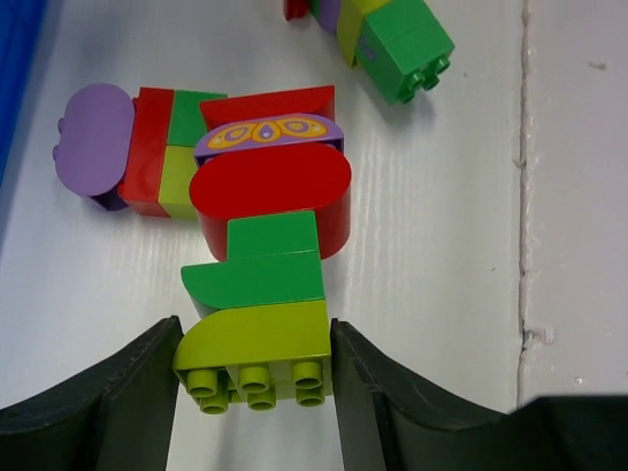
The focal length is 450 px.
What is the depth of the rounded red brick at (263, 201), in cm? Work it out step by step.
Physical size ≈ 5.9 cm
Opposite edges: (192, 203), (350, 200)
Size in the image = √((350 − 192)² + (203 − 200)²) = 158 px
Distance = focal length × physical size ÷ size in the image = 450 × 5.9 ÷ 158 = 16.8 cm
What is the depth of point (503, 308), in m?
0.250
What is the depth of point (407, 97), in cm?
24.3
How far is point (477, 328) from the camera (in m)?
0.249
